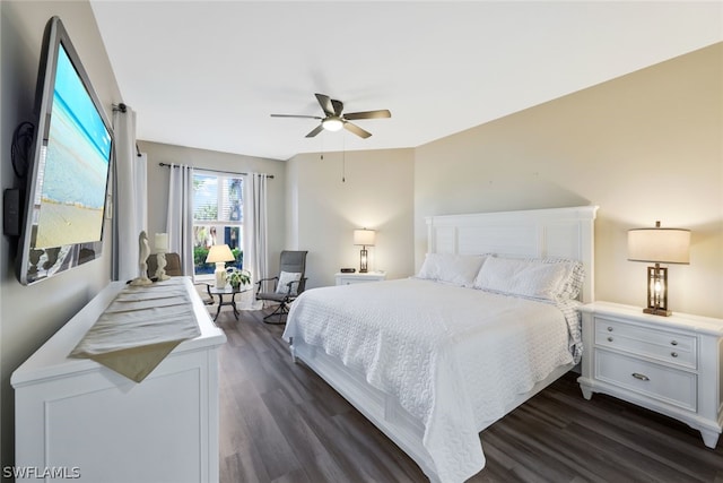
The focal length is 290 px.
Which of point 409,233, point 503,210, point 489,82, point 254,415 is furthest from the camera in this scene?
point 409,233

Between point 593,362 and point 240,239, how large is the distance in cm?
510

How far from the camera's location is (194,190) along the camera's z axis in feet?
15.8

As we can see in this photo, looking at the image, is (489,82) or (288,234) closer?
(489,82)

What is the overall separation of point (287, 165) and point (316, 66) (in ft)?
10.8

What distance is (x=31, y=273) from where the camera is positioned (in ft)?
2.80

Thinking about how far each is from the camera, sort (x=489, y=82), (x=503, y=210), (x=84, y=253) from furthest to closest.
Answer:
1. (x=503, y=210)
2. (x=489, y=82)
3. (x=84, y=253)

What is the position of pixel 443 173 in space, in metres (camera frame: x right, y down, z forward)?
(1.19, -0.98, 4.21)

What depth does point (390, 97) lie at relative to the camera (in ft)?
9.64

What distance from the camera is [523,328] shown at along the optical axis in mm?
1979

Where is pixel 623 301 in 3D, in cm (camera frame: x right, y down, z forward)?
(233, 53, 259)

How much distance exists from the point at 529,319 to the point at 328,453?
1612 millimetres

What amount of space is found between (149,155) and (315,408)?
14.3 ft

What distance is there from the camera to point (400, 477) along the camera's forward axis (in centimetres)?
160

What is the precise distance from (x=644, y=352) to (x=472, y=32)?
2.56 m

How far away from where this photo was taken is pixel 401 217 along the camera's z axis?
4754mm

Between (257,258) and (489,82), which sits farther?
(257,258)

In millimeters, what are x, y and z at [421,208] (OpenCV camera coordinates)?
(944, -512, 4543)

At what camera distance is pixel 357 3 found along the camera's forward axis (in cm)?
175

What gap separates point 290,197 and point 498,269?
148 inches

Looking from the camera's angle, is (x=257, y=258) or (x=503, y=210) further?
(x=257, y=258)

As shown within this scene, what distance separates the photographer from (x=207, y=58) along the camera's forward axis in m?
2.26

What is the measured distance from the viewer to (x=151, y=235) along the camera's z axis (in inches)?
171
